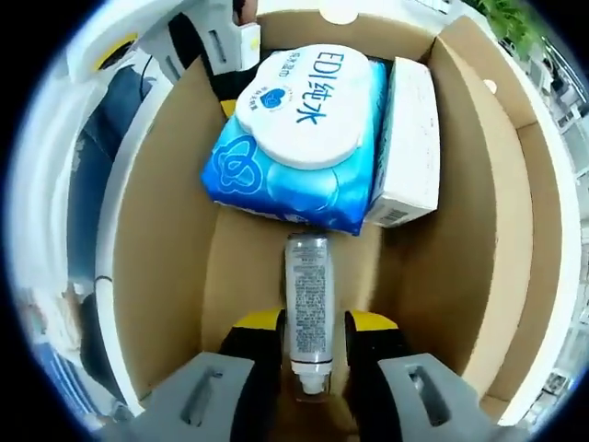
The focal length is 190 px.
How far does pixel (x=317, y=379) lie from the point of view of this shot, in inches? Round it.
3 inches
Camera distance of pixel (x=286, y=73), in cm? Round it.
9 centimetres
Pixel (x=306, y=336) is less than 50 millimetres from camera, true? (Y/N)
N
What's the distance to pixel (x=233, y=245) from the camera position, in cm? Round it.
14 centimetres
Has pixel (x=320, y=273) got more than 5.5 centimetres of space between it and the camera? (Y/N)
Y
